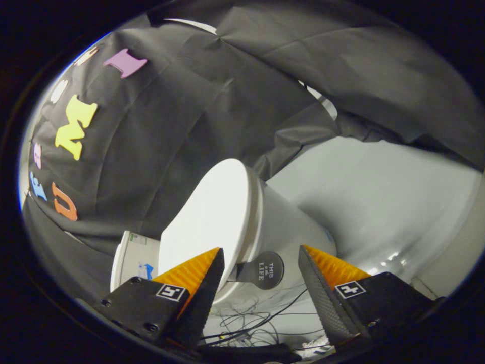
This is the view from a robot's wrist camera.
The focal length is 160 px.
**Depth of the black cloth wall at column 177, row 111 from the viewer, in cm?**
The black cloth wall at column 177, row 111 sits about 74.4 cm away.

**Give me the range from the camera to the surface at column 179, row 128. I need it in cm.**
Estimated at 80.7 cm.

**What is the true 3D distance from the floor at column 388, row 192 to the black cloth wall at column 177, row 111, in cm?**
I get 103.8 cm.

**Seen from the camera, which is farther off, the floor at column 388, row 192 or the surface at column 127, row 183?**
The surface at column 127, row 183 is further.

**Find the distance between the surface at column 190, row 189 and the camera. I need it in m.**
About 1.038 m from the camera.

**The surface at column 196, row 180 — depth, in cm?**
It's about 101.9 cm away.

